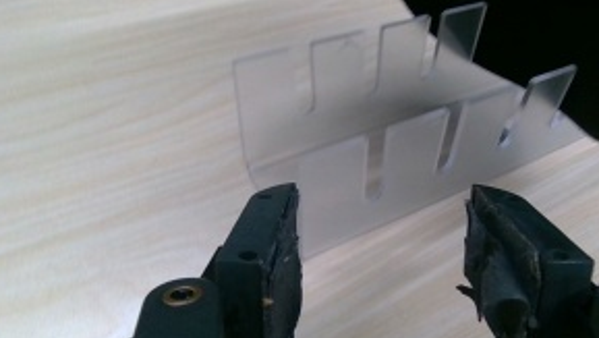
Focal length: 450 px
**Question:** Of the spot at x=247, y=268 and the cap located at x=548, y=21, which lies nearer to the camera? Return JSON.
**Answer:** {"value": "spot at x=247, y=268"}

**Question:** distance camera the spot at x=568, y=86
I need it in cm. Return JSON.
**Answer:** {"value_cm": 21}

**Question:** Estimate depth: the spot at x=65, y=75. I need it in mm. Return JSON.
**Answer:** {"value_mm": 311}

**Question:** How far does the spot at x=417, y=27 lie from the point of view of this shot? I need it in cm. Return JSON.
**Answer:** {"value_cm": 23}

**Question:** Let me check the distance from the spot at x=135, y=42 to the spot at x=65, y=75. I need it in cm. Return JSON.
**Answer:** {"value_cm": 5}

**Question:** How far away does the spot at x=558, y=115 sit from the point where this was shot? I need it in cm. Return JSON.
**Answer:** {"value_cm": 23}

